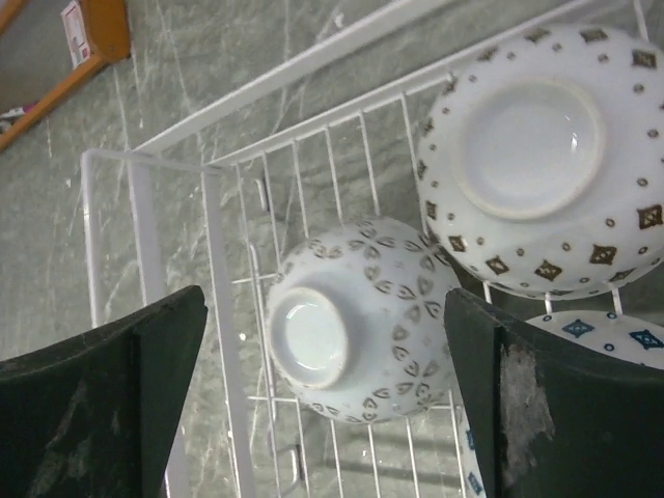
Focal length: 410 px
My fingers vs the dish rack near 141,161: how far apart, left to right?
left: 12.1 cm

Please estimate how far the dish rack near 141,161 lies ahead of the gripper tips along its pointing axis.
around 12.0 cm

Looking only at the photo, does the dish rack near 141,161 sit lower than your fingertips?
no

